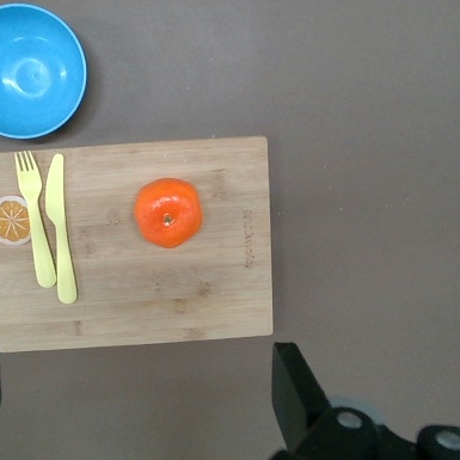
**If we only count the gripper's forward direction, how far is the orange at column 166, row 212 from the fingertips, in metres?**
0.310 metres

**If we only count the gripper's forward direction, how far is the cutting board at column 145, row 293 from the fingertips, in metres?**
0.371 metres

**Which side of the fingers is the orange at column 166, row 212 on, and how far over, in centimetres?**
right 1.0 centimetres

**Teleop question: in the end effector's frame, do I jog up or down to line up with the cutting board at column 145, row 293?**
down

